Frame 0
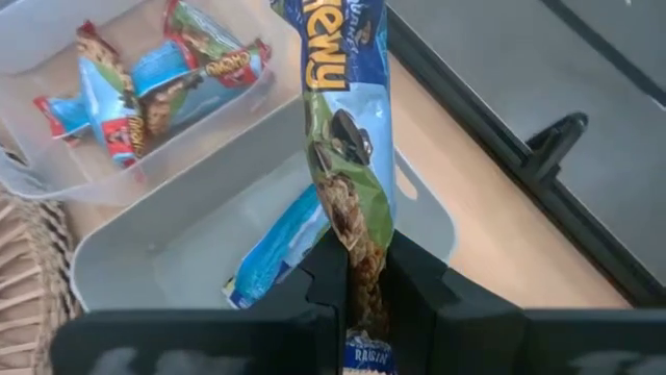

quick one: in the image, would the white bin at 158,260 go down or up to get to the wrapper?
up
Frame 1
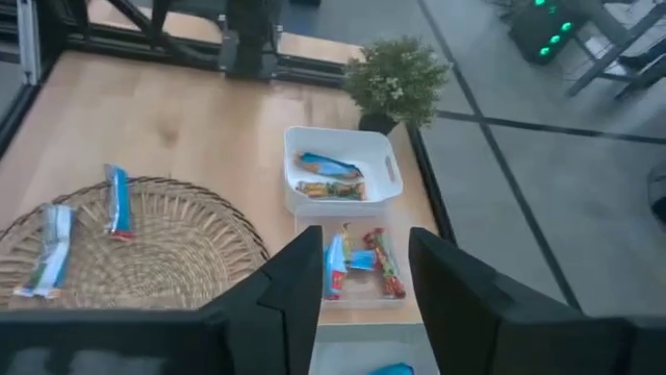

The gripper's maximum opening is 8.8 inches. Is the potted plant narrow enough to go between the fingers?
yes
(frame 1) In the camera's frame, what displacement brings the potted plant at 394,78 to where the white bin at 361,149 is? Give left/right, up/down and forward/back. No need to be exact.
2 inches to the left, 4 inches down and 3 inches forward
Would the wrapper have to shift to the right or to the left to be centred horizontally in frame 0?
right
